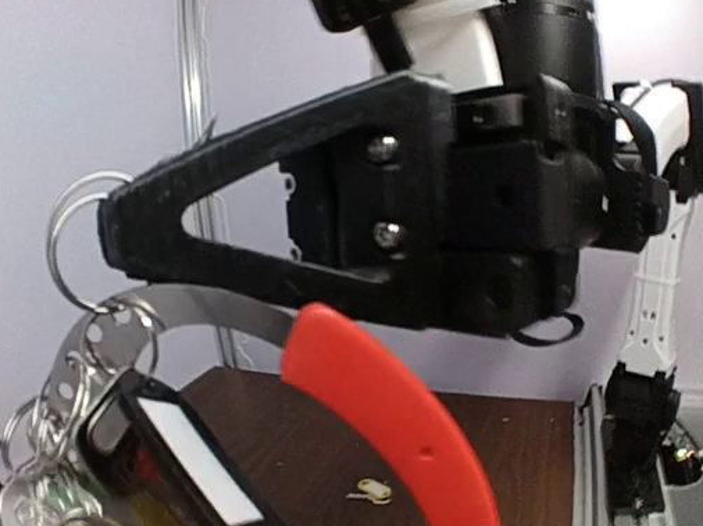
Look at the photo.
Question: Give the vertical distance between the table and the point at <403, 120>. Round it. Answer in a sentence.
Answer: Measured up from the table, the point at <403, 120> is at 0.39m.

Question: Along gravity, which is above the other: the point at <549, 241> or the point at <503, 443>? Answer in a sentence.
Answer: Of the point at <549, 241> and the point at <503, 443>, the point at <549, 241> is higher.

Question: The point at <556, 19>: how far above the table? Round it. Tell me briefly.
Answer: The point at <556, 19> is 0.44m above the table.

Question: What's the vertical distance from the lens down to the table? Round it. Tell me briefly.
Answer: The lens's height over the table is 0.38m.

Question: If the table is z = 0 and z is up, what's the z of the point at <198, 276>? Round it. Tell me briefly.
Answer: The point at <198, 276> is 0.36m above the table.

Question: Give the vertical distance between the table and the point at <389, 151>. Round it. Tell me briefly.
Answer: The point at <389, 151> is 0.38m above the table.

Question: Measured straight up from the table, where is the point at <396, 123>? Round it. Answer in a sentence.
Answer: Relative to the table, the height of the point at <396, 123> is 0.39m.

